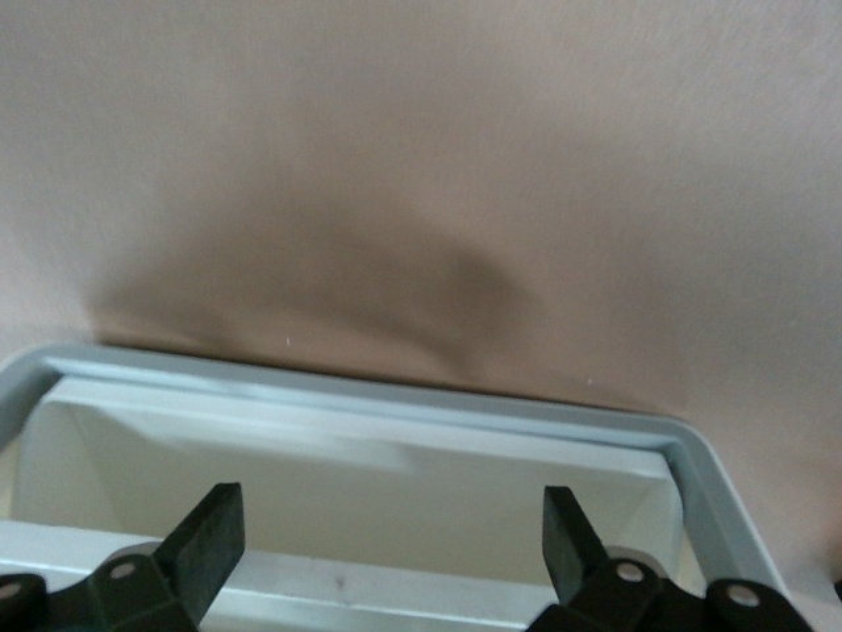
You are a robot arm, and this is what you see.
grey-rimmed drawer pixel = 396,396
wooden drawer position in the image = not found
